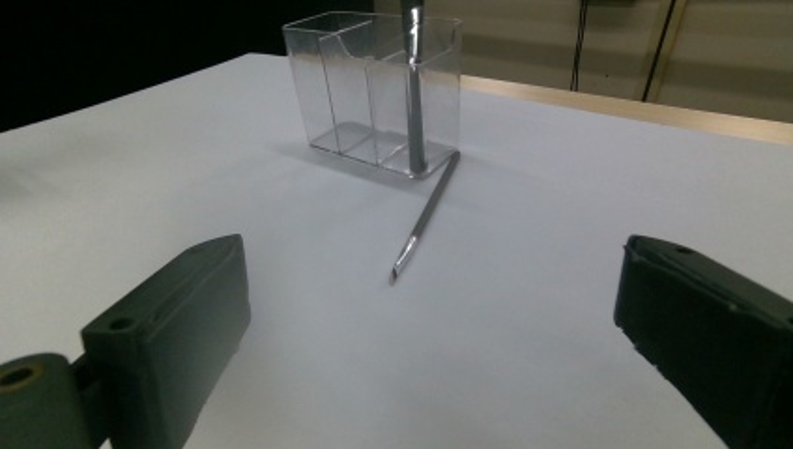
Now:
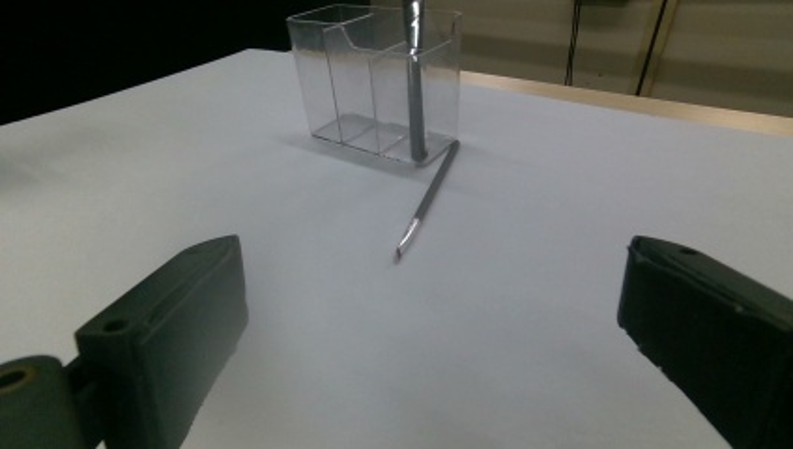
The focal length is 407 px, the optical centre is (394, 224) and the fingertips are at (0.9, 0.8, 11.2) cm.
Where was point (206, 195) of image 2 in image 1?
[202, 206]
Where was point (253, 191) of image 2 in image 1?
[249, 203]
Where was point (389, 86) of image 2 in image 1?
[388, 95]
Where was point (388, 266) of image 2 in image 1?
[386, 280]
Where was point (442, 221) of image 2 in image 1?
[442, 232]
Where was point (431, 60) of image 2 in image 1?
[430, 69]
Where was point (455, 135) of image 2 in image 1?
[455, 146]
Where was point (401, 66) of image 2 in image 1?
[399, 75]
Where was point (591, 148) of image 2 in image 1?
[596, 159]
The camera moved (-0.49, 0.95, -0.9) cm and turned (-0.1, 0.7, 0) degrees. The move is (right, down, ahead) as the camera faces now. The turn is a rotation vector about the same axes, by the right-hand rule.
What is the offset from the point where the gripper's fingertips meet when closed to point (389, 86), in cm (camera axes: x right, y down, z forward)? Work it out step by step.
Same point in image 1: (388, 95)
Lens distortion: small
Corrected for the turn = (388, 95) rotated by (0.1, -0.7, 0) degrees = (383, 94)
Shift in y = 94 - 86 = 8 px, too small to triangulate
Estimated depth ≈ 28.6 cm
Right of the camera = (x - centre x) · depth / focal length = (389 - 394) · 28.6 / 407 = -0.4 cm
Down from the camera = (y - centre y) · depth / focal length = (86 - 224) · 28.6 / 407 = -9.7 cm
Offset = (right, down, depth) - fingertips = (-0.4, -9.7, 28.6) - (0.9, 0.8, 11.2) = (-1.3, -10.5, 17.4) cm
Between the fingers? no
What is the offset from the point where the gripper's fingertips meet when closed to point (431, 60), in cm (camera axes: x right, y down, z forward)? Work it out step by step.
Same point in image 1: (430, 69)
Lens distortion: small
Corrected for the turn = (430, 69) rotated by (0.1, -0.7, 0) degrees = (425, 68)
Shift in y = 68 - 60 = 8 px, too small to triangulate
Estimated depth ≈ 27.1 cm
Right of the camera = (x - centre x) · depth / focal length = (431 - 394) · 27.1 / 407 = 2.5 cm
Down from the camera = (y - centre y) · depth / focal length = (60 - 224) · 27.1 / 407 = -10.9 cm
Offset = (right, down, depth) - fingertips = (2.5, -10.9, 27.1) - (0.9, 0.8, 11.2) = (1.6, -11.7, 15.9) cm
Between the fingers? no
